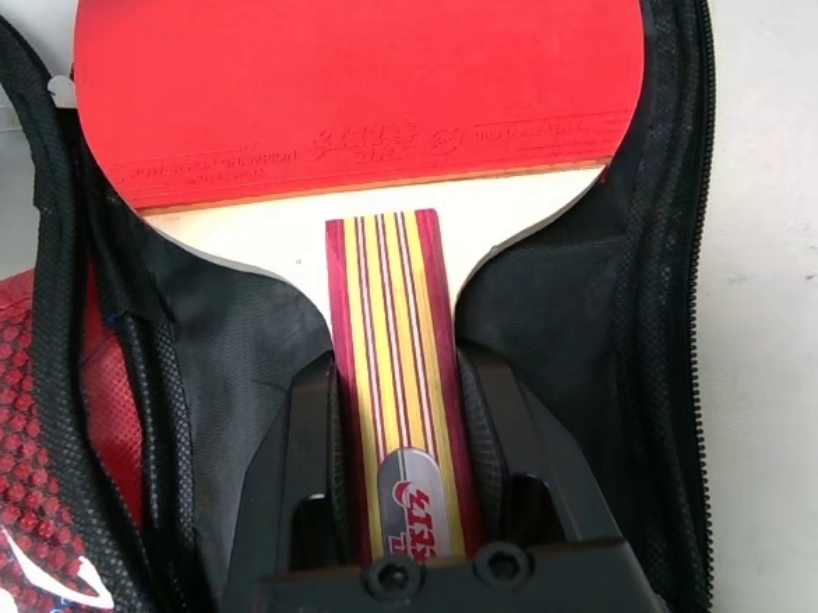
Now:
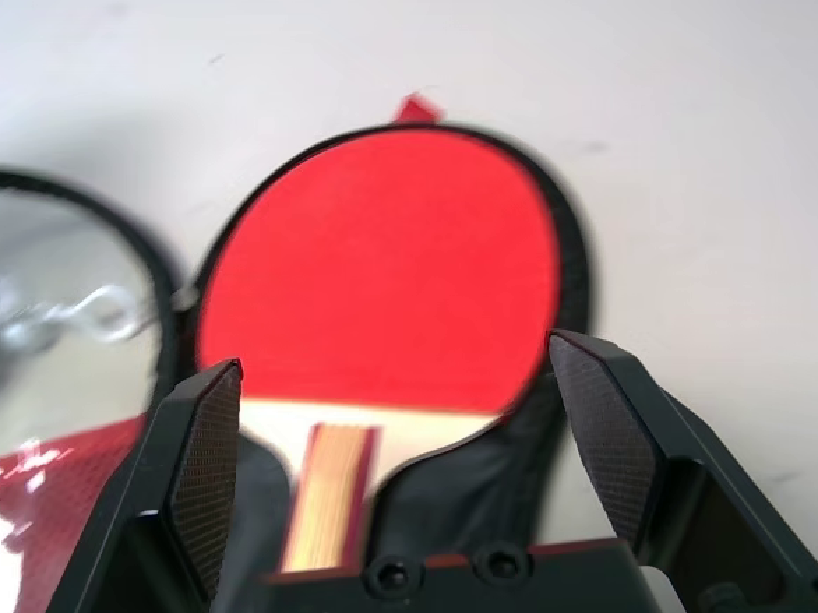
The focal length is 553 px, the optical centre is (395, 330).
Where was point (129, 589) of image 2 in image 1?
on the gripper
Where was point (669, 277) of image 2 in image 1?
out of view
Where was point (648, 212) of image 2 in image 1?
out of view
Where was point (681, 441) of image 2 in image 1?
on the gripper
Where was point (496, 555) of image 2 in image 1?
on the gripper
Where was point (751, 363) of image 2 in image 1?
out of view
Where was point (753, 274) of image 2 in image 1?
out of view
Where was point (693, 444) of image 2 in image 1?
on the gripper
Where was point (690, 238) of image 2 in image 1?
out of view
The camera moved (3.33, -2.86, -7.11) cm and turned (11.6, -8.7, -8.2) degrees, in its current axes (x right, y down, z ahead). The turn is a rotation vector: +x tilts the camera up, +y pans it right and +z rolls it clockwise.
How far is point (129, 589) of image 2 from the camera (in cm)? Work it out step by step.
In image 1: it moves with the camera, so can't triangulate
Depth ≈ 7.4 cm
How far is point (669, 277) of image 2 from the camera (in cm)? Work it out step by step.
In image 1: out of view, so can't triangulate
Depth ≈ 22.1 cm
